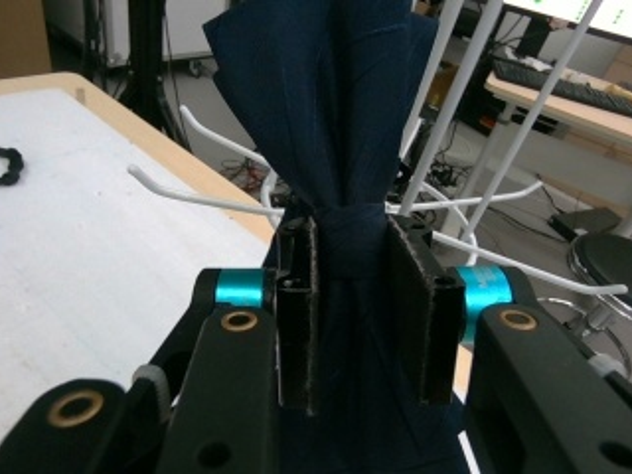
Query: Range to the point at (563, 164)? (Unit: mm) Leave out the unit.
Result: 1684
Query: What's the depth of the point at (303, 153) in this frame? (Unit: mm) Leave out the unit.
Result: 98
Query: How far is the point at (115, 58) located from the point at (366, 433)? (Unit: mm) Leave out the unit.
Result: 2021
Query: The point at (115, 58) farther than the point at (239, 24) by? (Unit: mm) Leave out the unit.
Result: 1666
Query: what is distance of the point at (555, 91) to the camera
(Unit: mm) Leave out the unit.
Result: 1251
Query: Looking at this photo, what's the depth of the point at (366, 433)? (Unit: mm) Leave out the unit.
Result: 102
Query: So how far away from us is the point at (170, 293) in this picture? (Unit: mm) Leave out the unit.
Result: 391
